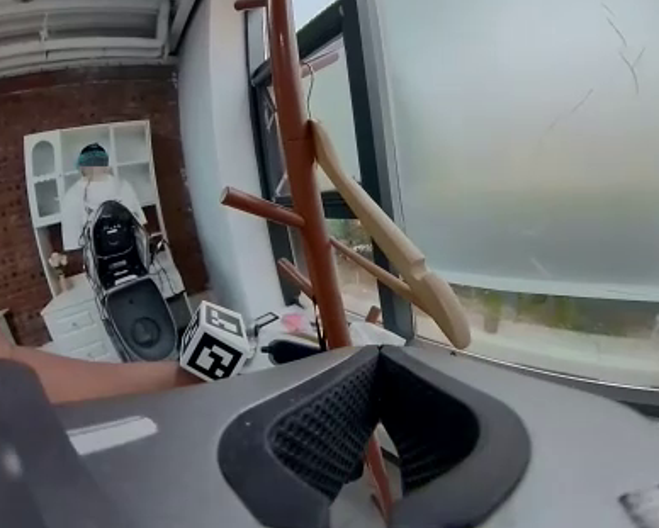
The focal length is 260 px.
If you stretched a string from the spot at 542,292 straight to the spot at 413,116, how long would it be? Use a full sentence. Going straight from the spot at 542,292 to the spot at 413,116 covers 29.8 inches.
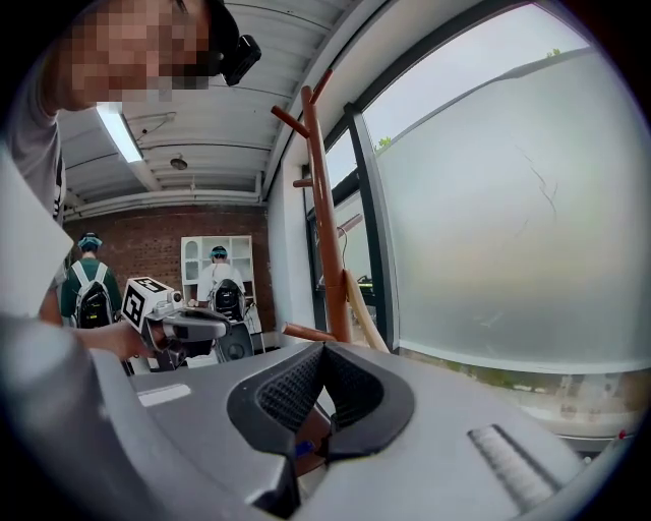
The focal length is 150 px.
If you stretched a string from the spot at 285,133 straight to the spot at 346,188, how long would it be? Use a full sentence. Going straight from the spot at 285,133 to the spot at 346,188 covers 38.5 inches.
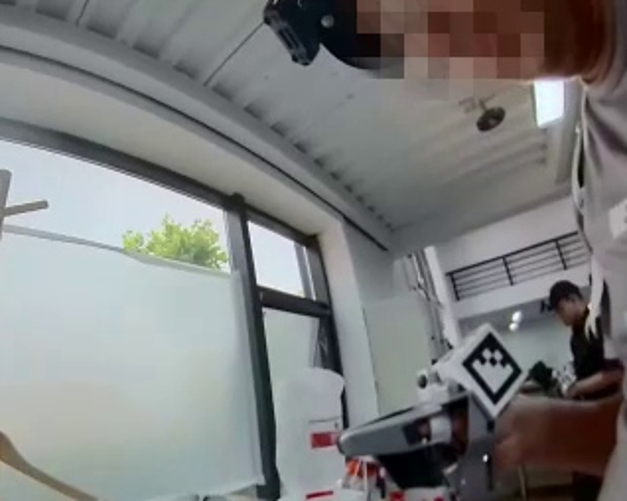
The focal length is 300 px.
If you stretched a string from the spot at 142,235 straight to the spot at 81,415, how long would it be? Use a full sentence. Going straight from the spot at 142,235 to the spot at 81,415 covers 36.9 inches.
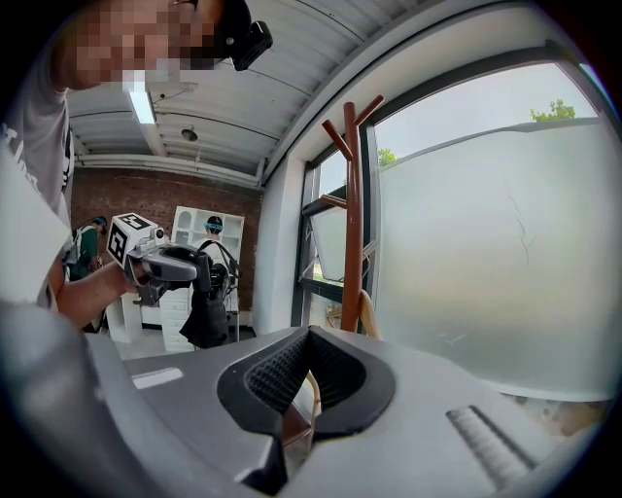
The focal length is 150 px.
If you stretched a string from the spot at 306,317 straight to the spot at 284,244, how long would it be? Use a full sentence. Going straight from the spot at 306,317 to the spot at 284,244 covers 35.4 inches.
